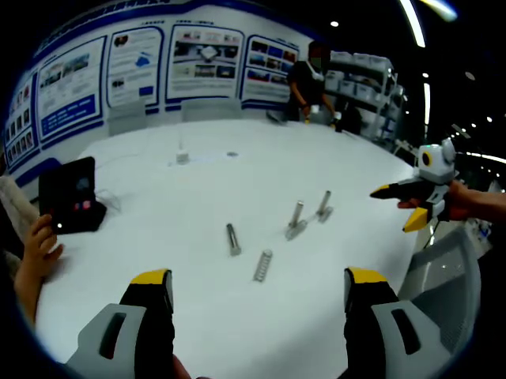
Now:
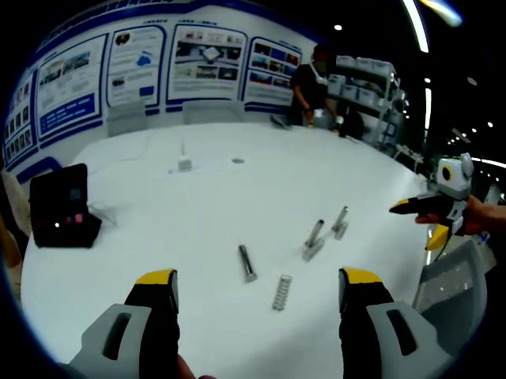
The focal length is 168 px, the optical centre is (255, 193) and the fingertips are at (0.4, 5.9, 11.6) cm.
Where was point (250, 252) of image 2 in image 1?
[236, 230]
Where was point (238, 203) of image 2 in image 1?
[230, 190]
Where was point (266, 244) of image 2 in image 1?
[252, 224]
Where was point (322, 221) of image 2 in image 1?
[301, 203]
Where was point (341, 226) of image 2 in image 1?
[325, 210]
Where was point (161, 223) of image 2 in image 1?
[160, 208]
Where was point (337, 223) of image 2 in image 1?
[321, 207]
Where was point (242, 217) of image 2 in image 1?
[232, 201]
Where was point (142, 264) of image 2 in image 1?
[142, 248]
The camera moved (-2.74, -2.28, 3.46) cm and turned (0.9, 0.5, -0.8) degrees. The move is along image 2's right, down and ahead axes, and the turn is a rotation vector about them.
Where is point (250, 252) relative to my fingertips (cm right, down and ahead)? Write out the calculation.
Match in image 1: (236, 230)
Lens distortion: too large to triangulate
Depth ≈ 25.0 cm
Right of the camera ≈ -0.9 cm
Down from the camera ≈ 9.2 cm
From the fingertips = (right, down, depth) - fingertips = (-0.9, 9.2, 25.0) - (0.4, 5.9, 11.6) = (-1.3, 3.3, 13.4) cm
Is that point where the fingertips would close? no
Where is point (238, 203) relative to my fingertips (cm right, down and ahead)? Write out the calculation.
Match in image 1: (230, 190)
Lens distortion: small
Corrected for the turn = (230, 190) rotated by (-0.9, -0.5, 0.8) degrees = (229, 192)
Shift in y = 192 - 203 = -11 px
Pixels from centre = 192 - 193 = -1 px
Depth = (focal length · move down - pixels from centre · move ahead) / shift = (168 · (-2.28) - (-1) · 3.46) / (-11) = (-383.04 - (-3.46)) / (-11) = -379.58 / (-11) = 34.5 cm
Right of the camera = (x - centre x) · depth / focal length = (238 - 255) · 34.5 / 168 = -3.5 cm
Down from the camera = (y - centre y) · depth / focal length = (203 - 193) · 34.5 / 168 = 2.1 cm
From the fingertips = (right, down, depth) - fingertips = (-3.5, 2.1, 34.5) - (0.4, 5.9, 11.6) = (-3.9, -3.8, 22.9) cm
Is that point where the fingertips would close? no
